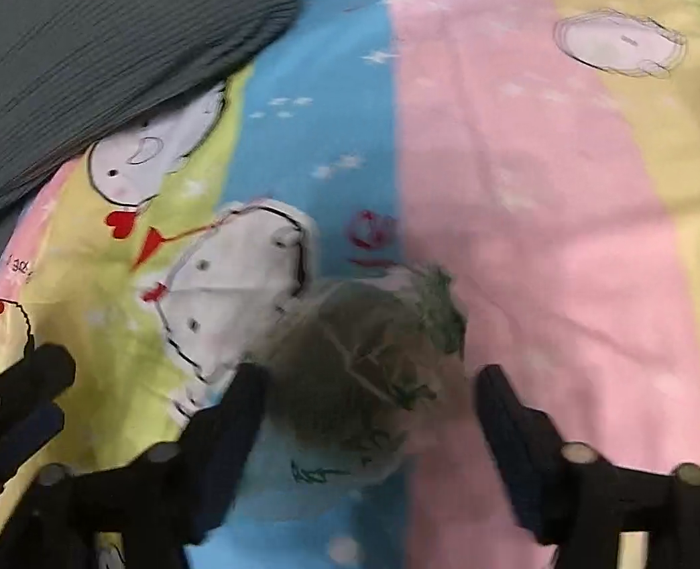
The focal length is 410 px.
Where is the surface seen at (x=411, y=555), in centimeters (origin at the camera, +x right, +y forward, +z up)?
(2.1, 12.6, -9.9)

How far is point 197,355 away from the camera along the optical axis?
0.660ft

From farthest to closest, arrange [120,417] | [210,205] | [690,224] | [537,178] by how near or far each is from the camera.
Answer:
[210,205], [120,417], [537,178], [690,224]

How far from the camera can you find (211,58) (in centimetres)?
28.2

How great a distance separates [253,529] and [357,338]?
0.104 meters

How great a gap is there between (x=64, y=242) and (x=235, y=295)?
0.654ft

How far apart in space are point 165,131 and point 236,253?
0.688 feet

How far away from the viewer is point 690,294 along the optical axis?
0.387 feet

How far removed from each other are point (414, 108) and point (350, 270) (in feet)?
0.332

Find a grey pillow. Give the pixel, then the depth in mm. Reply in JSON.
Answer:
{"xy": [85, 30], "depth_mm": 235}

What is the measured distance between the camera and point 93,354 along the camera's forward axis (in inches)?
9.64

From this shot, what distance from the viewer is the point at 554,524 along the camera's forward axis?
0.064 meters

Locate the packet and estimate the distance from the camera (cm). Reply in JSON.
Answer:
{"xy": [365, 366], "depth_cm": 12.2}

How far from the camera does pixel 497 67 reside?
202mm

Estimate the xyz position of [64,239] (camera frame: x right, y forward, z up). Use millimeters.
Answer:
(-239, 282, 34)

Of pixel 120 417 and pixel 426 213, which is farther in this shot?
pixel 120 417

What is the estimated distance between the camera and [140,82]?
0.277 metres

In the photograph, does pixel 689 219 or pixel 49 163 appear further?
pixel 49 163

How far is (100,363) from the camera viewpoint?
0.238 metres
